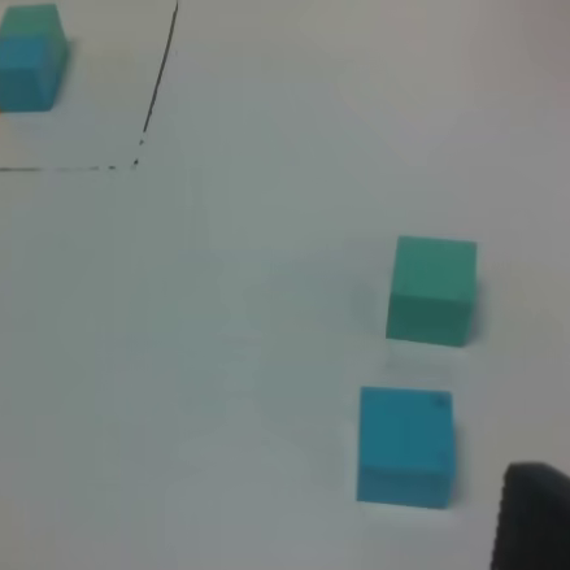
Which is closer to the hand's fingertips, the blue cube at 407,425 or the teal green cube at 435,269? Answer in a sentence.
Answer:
It would be the blue cube.
